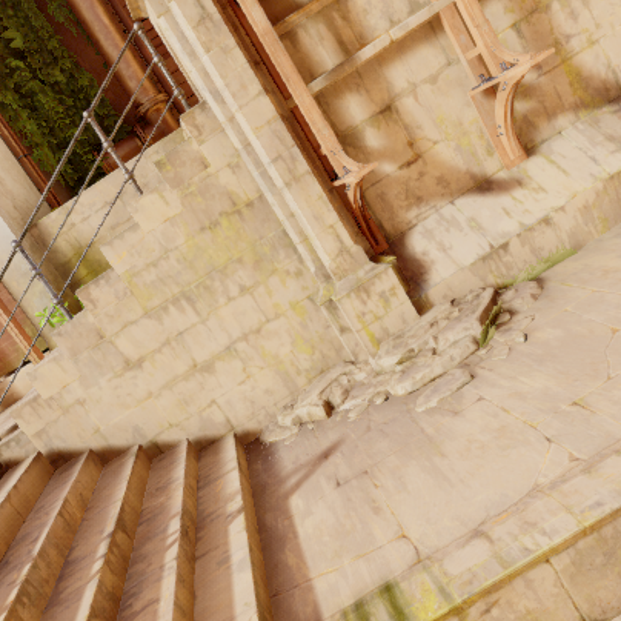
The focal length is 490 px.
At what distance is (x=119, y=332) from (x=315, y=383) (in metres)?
2.18

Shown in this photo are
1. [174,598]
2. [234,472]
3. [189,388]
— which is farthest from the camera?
[189,388]

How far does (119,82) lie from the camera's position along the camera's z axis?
827 centimetres

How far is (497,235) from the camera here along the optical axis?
5.42 metres

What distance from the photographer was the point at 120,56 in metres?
4.64

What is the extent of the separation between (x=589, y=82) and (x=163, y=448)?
6.05 metres

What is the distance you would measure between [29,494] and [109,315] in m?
1.91

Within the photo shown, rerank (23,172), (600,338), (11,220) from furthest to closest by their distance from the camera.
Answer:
(23,172) → (11,220) → (600,338)

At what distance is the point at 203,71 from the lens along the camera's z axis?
4625 mm

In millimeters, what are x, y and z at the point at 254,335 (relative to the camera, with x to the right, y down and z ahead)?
(-639, 273, 5311)

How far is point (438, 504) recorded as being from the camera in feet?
11.0

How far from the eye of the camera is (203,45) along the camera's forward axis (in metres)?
4.44

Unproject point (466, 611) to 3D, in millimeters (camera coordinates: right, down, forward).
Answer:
(794, 1581, 2760)

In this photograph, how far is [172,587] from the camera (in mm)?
3167

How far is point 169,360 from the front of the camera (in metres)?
5.16

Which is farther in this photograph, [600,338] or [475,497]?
[600,338]

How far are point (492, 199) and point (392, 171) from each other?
43.4 inches

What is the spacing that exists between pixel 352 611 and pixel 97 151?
325 inches

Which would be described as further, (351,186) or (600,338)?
(351,186)

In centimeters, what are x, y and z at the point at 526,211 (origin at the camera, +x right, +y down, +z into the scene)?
(217, -103, 547)

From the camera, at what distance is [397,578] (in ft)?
9.74

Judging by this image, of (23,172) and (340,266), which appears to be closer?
(340,266)

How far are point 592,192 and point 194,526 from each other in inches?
199
